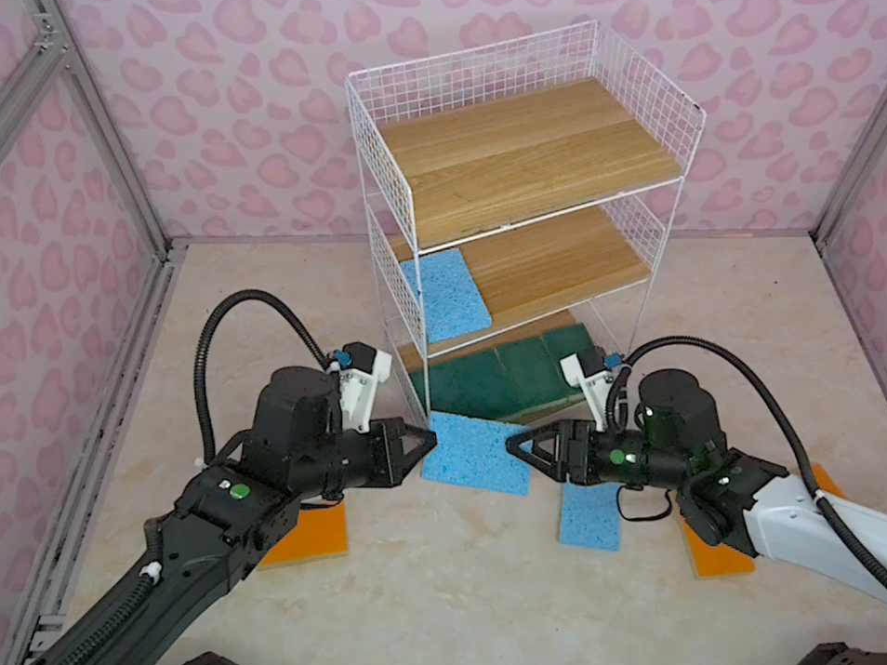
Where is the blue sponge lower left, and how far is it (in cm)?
(453, 301), 80.4 cm
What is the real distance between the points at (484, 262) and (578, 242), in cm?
12.3
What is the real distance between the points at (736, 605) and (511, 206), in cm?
56.8
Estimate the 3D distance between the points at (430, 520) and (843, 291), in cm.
83.1
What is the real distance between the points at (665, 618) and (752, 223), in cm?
72.8
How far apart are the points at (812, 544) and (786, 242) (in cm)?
79.7
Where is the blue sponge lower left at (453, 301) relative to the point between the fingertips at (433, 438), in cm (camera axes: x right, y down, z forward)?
2.2, -15.2, 3.0
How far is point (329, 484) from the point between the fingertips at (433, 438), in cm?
15.2
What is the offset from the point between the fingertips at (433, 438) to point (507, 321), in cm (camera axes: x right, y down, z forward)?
8.4, -12.9, 2.9
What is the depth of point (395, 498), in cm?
93.5
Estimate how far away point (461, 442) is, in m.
0.776
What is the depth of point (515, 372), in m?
1.018
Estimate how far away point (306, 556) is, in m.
0.870
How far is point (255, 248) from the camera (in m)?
1.227
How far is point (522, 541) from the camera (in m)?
0.891
